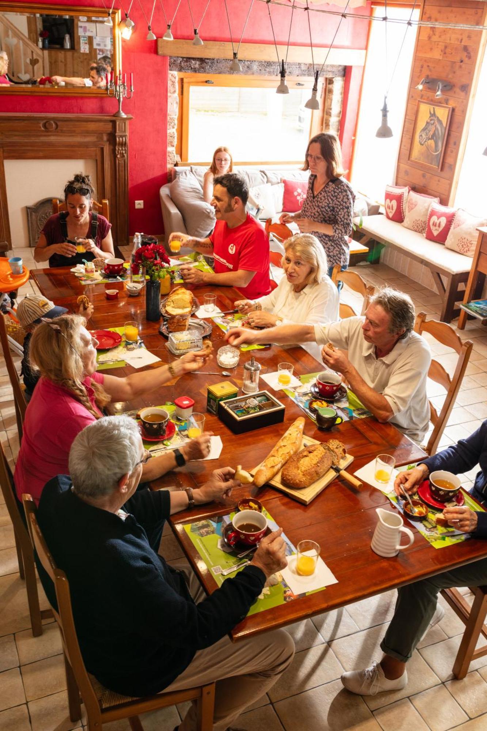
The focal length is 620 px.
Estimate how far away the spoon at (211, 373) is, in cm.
299.2
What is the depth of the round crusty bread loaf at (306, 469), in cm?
231.6
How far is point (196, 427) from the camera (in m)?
2.535
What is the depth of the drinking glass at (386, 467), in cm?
236.5
